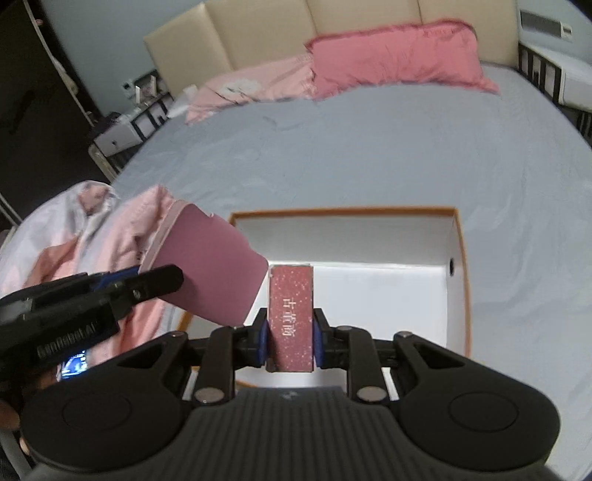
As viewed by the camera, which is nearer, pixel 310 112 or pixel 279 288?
pixel 279 288

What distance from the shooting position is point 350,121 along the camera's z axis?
2.182ft

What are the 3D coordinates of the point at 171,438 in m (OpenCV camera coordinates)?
(-0.022, 0.036, 0.041)

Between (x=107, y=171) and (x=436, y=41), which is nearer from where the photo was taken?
(x=436, y=41)

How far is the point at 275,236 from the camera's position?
0.385 meters

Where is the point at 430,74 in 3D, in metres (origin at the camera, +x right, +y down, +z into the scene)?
(0.473, -0.574, 0.694)

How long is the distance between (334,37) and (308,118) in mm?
504

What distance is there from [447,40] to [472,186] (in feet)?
2.411

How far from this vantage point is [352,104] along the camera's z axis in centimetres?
73.4

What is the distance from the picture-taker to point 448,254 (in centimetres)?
29.9

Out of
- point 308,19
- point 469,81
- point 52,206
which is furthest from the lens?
point 308,19

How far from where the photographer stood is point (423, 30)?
27.66 inches

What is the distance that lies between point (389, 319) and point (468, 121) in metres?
0.551

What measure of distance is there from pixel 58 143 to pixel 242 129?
157.5 centimetres

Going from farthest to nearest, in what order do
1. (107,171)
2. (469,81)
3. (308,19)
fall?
(107,171), (308,19), (469,81)

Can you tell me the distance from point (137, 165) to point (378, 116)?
3.123 feet

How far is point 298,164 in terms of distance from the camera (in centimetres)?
60.7

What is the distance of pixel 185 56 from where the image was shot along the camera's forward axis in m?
1.116

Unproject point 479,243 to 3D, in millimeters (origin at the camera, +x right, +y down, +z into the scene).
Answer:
(283, -8, 338)

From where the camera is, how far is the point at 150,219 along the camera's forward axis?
0.490m

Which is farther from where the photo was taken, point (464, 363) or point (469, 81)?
point (469, 81)

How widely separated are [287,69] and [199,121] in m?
0.435

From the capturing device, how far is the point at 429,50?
27.23 inches
